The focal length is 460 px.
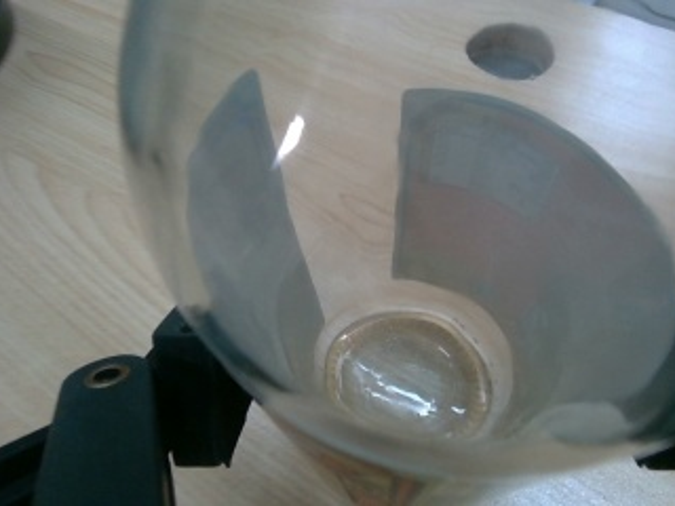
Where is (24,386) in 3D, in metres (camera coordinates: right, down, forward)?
(-0.101, 0.043, 0.155)

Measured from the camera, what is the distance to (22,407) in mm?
152

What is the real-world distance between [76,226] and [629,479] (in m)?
0.207

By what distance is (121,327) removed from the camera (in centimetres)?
16.4

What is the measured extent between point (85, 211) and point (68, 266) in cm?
2.6

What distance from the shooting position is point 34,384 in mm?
155

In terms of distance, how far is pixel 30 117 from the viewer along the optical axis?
0.224 meters

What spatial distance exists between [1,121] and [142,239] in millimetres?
104

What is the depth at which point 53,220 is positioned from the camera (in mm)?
191

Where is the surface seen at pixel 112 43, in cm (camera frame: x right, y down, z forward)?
(-11.9, -11.2, 25.3)

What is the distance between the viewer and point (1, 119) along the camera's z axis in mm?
223

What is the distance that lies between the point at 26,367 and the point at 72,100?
0.134m

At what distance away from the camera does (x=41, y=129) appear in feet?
0.718

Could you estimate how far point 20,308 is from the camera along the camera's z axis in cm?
17.0

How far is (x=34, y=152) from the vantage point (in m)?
0.211

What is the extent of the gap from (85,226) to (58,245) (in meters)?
0.012

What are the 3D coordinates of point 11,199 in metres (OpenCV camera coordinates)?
(-0.133, -0.022, 0.197)
